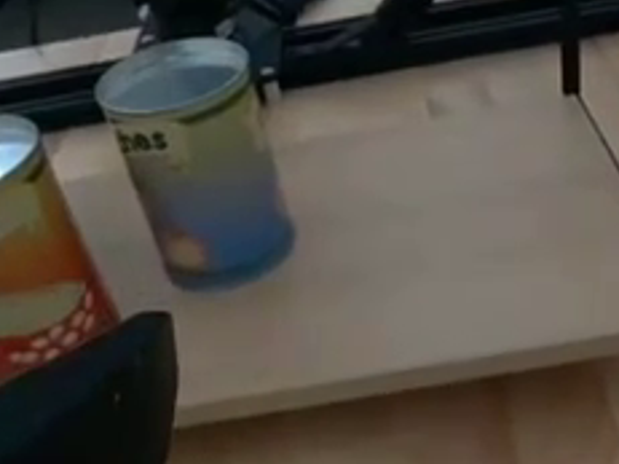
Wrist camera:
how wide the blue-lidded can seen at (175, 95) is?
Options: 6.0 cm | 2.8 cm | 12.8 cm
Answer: 6.0 cm
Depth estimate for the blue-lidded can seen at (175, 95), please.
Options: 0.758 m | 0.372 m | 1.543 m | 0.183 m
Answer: 0.372 m
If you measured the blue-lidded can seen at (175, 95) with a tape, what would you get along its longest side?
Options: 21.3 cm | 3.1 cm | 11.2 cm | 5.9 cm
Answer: 11.2 cm
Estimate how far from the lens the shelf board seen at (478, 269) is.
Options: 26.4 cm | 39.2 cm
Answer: 39.2 cm
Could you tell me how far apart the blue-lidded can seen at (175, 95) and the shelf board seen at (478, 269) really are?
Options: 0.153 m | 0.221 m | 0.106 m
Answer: 0.153 m
